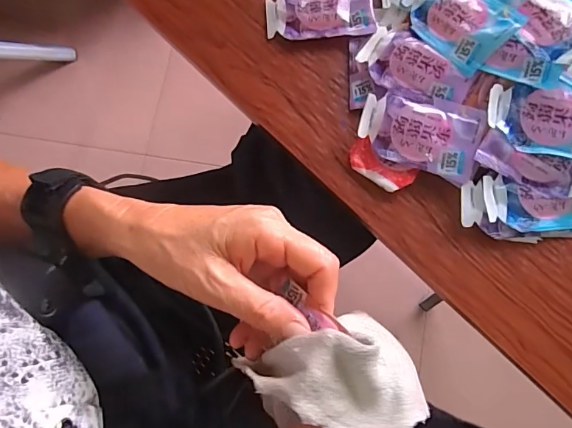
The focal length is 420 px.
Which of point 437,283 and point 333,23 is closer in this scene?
point 437,283

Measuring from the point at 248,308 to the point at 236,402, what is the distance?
0.22 meters

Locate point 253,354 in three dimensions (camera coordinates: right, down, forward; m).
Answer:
(-0.019, 0.084, 0.250)

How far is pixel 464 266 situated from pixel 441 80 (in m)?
0.12

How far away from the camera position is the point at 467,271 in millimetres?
262

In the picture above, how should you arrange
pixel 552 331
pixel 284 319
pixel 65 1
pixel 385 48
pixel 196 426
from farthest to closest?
pixel 65 1 > pixel 196 426 > pixel 385 48 > pixel 552 331 > pixel 284 319

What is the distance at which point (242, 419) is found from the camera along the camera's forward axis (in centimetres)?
38.8

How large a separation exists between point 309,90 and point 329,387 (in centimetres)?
19.9

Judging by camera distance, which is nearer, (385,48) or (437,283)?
(437,283)

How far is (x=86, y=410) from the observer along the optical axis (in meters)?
0.25

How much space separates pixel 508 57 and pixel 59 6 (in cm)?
102.8

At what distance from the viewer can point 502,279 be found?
0.853 ft

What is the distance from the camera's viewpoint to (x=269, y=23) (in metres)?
0.31

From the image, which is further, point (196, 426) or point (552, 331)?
point (196, 426)

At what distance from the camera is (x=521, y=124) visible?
0.26 m

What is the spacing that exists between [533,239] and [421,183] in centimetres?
8.1

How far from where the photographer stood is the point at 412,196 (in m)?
0.28

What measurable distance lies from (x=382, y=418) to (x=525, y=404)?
1.644 feet

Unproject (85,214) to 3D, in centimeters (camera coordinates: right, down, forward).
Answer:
(-11.6, 0.1, 25.4)

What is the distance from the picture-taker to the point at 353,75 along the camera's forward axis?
11.72 inches

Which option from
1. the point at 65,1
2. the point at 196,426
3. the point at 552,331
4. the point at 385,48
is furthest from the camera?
the point at 65,1

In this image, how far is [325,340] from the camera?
0.21m

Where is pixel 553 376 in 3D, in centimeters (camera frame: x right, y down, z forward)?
(16.6, 10.0, 24.6)
